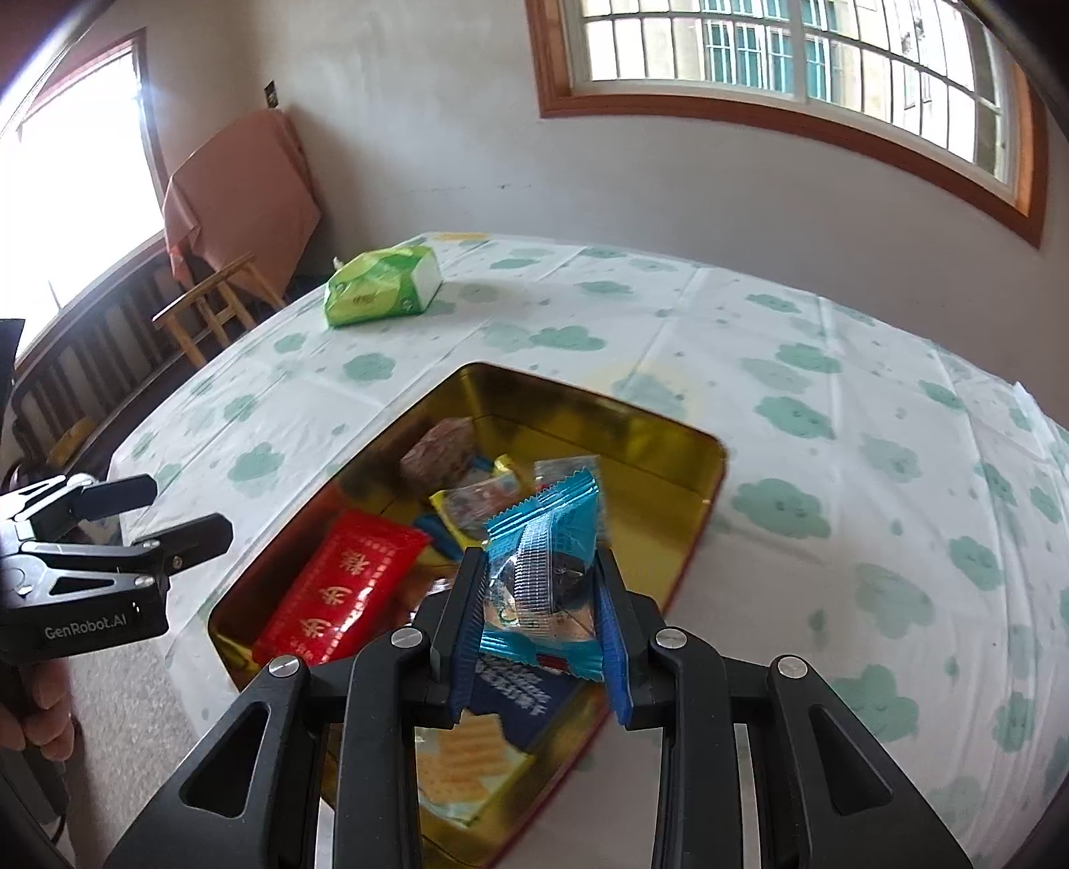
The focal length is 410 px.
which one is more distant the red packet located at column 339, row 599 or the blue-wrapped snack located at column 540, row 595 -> The red packet.
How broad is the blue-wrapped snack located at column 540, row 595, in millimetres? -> 27mm.
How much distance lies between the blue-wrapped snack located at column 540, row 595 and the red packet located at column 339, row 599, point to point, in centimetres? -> 12.4cm.
